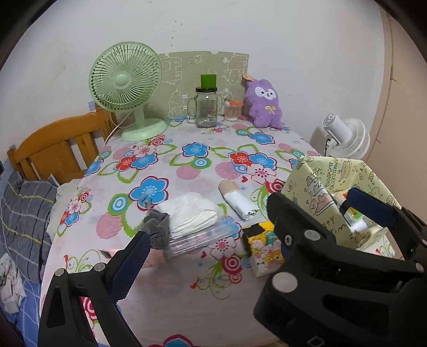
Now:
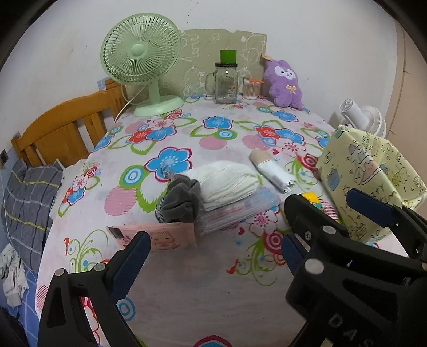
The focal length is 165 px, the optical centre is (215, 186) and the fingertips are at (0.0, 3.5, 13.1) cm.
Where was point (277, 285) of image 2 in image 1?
[230, 299]
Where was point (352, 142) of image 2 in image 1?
[309, 175]
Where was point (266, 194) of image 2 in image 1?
[227, 223]
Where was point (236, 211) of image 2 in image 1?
[199, 238]
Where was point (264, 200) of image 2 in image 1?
[224, 229]
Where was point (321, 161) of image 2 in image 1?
[285, 189]
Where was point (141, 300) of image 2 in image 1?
[126, 305]
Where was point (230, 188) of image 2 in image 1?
[192, 221]
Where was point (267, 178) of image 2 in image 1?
[231, 207]
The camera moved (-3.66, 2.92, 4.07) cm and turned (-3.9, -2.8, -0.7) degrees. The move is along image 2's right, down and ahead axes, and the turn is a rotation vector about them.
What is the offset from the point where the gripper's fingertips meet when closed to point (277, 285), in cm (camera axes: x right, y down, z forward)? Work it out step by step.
Match in image 1: (230, 299)
Lens distortion: too large to triangulate
Depth by eye ≈ 13.6 cm
Right of the camera ≈ 6.3 cm
Down from the camera ≈ 10.0 cm
From the fingertips = (right, down, depth) - fingertips = (6.3, 10.0, 13.6) - (0.0, 3.5, 13.1) = (6.3, 6.5, 0.5) cm
If I closed now, would that point be between the fingertips? no
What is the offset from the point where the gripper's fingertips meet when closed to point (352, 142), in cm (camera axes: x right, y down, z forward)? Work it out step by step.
Match in image 1: (309, 175)
Lens distortion: too large to triangulate
Depth by eye ≈ 15.2 cm
Right of the camera ≈ 17.7 cm
Down from the camera ≈ -5.7 cm
From the fingertips = (right, down, depth) - fingertips = (17.7, -5.7, 15.2) - (0.0, 3.5, 13.1) = (17.7, -9.2, 2.1) cm
If I closed now, would that point be between the fingertips? no
